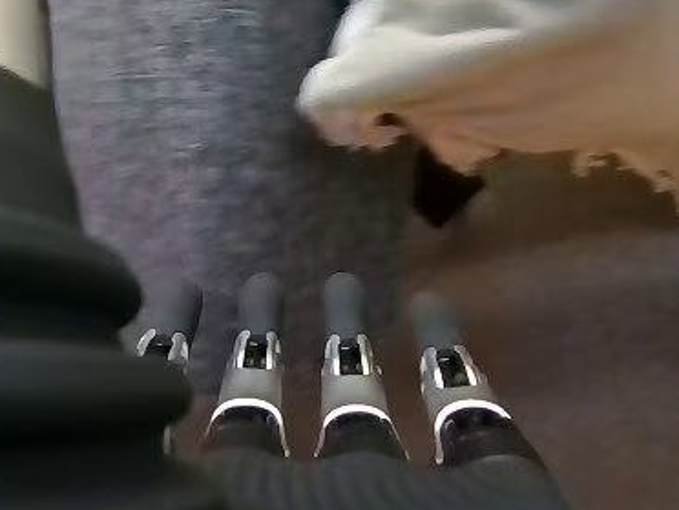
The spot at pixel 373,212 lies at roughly 10 inches from the camera.
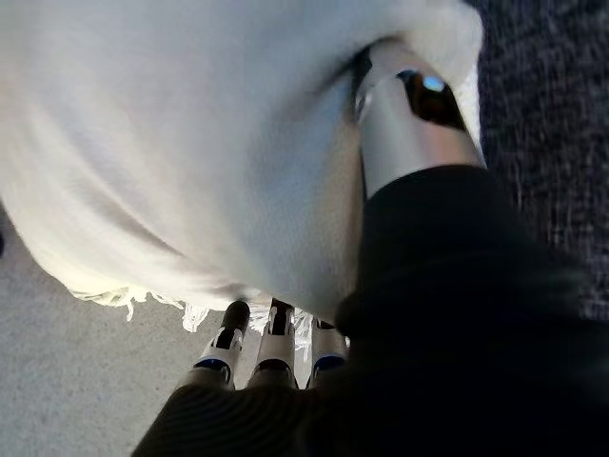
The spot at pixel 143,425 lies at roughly 14 inches from the camera.
